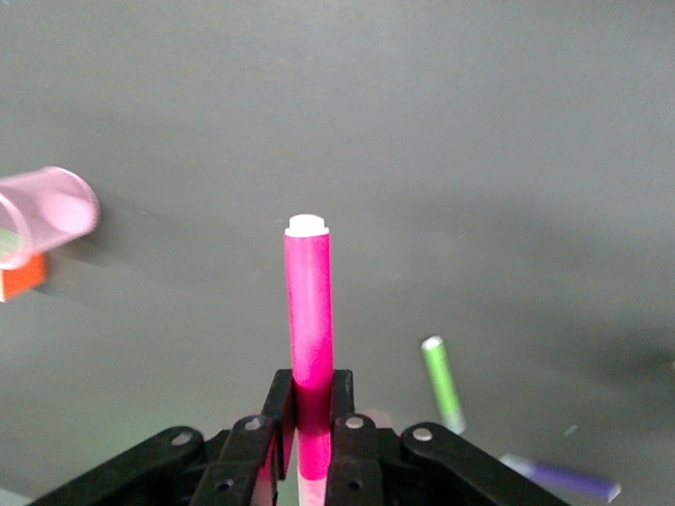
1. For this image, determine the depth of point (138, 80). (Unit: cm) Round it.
41 centimeters
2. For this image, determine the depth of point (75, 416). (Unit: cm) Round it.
64 centimeters
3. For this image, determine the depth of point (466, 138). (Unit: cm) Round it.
37 centimeters
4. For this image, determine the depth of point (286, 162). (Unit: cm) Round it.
41 centimeters
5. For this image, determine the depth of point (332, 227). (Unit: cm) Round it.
43 centimeters
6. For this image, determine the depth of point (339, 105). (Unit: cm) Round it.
38 centimeters
